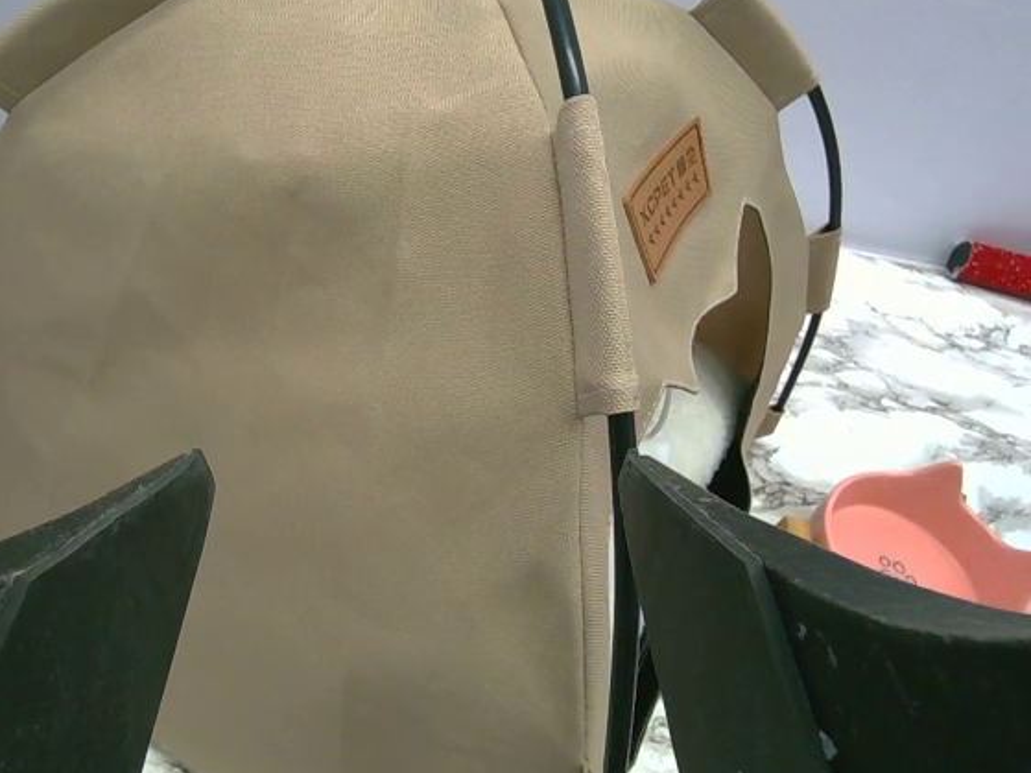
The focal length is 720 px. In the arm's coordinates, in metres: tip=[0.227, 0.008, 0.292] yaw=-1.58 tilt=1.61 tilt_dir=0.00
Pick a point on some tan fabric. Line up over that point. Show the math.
Tan fabric: pixel (738, 15)
Going straight down, the gripper lands at: (373, 672)
Error right in the image ≈ 0.110 m
Error up in the image ≈ 0.193 m
Image right, in the arm's axes = (cos(yaw), sin(yaw)) = (cos(-1.58), sin(-1.58)) = (-0.009, -1.000)
Image up, in the arm's axes = (-sin(yaw), cos(yaw)) = (1.000, -0.009)
Move = error right × image right + error up × image up = 0.110 × (-0.009, -1.000) + 0.193 × (1.000, -0.009) = (0.192, -0.112) m
Goal = tip + move = (0.227, 0.008) + (0.192, -0.112) = (0.419, -0.104) m
Distance to move = √(0.192² + (-0.112)²) = 0.222 m
Lined up to begin with (within 0.02 m)? 0.222 ≥ 0.02, so no
